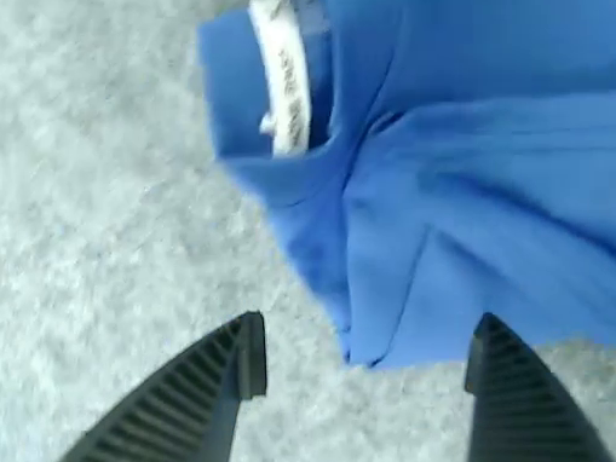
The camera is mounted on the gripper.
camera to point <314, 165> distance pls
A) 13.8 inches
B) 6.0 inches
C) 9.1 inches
B
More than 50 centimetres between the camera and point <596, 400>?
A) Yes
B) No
B
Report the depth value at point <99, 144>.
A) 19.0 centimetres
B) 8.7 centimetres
A
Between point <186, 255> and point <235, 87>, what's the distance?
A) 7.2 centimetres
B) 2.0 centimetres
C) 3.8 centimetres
A
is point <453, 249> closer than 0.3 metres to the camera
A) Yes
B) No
A
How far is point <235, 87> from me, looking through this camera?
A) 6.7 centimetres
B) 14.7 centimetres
B
